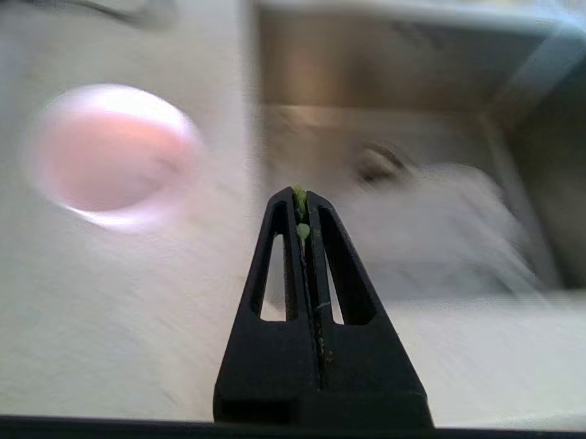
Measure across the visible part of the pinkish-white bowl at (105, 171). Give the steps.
Real span ≈ 12.7 cm
Edge pixels: (82, 216), (148, 92)
Span in pixels = √((148 − 82)² + (216 − 92)²) = 140 px
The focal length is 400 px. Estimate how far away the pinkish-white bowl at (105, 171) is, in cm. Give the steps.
Distance from the camera = focal length × real span / span in pixels = 400 × 12.7 / 140 = 36.3 cm
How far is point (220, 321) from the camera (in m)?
0.305
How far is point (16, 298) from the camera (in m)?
0.296
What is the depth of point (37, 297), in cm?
29.8
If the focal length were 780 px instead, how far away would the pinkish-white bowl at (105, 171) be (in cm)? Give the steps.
Distance from the camera = focal length × real span / span in pixels = 780 × 12.7 / 140 = 70.8 cm
